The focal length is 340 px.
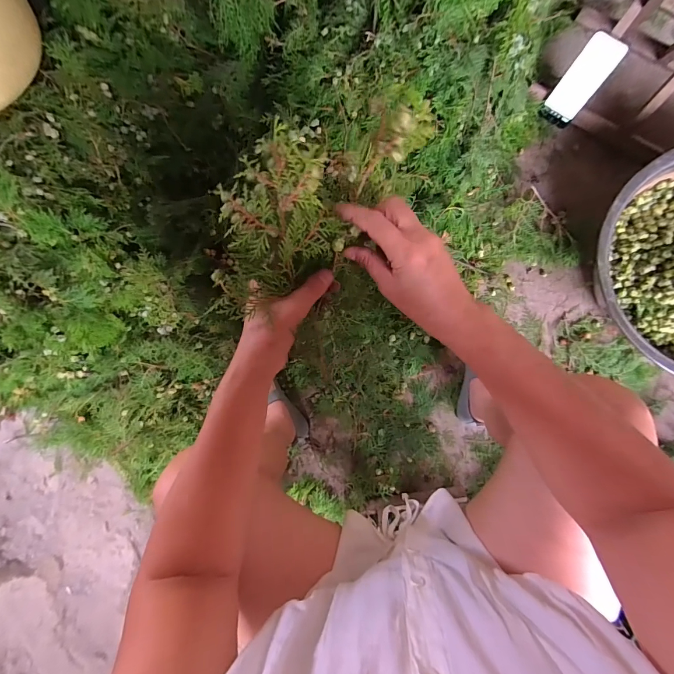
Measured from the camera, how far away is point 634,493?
0.243m

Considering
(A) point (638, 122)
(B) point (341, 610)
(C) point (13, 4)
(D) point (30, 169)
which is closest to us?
(B) point (341, 610)

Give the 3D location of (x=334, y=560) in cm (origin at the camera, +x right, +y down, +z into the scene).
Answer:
(-0.3, 28.7, 43.2)

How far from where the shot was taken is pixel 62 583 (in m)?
0.838

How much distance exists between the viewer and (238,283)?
28.7cm

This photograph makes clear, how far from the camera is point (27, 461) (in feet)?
2.854

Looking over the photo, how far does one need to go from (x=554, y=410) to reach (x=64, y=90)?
3.079ft

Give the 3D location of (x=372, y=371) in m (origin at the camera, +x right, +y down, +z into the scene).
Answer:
(0.083, 0.079, 0.781)

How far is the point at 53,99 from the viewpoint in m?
0.622

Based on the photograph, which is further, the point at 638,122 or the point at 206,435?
the point at 638,122

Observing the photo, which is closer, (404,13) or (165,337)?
(404,13)

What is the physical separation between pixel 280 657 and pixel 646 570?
0.865 ft

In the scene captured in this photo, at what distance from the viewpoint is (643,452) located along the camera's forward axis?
25.6cm

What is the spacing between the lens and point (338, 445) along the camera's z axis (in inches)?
31.26

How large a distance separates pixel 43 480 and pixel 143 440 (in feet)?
1.264

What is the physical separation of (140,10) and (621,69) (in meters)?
1.020

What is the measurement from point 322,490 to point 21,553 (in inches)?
31.79

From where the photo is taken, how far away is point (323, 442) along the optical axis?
2.618ft

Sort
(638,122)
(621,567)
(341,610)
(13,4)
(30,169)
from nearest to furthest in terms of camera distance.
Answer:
(621,567)
(341,610)
(13,4)
(30,169)
(638,122)

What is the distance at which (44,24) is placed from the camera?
0.654 metres

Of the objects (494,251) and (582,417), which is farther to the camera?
(494,251)

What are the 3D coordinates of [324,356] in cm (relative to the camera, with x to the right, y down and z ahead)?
(-3.0, 4.6, 79.5)

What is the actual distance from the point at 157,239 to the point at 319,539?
0.645m
